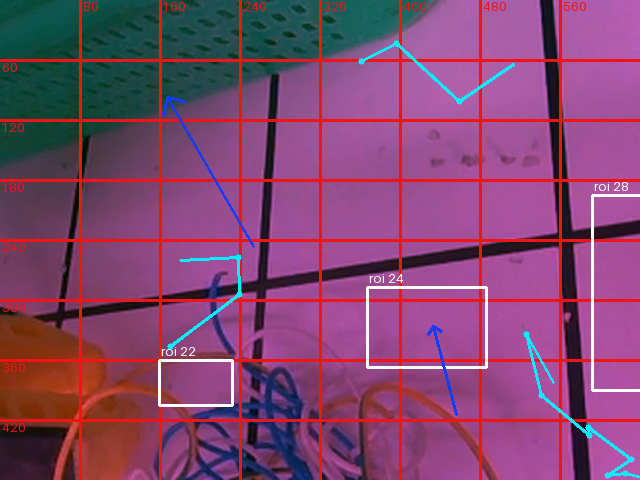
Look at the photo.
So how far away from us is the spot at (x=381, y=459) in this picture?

218mm.

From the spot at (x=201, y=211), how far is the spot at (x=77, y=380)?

76mm.

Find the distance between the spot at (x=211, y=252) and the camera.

280mm.

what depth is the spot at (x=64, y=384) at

258mm.

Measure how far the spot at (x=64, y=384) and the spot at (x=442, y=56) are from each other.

167mm.

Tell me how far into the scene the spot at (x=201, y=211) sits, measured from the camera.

289mm.

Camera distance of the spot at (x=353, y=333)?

239mm.

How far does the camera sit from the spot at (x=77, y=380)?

261mm.

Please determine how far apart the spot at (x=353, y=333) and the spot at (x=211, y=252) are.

69mm.

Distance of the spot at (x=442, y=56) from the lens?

258mm.

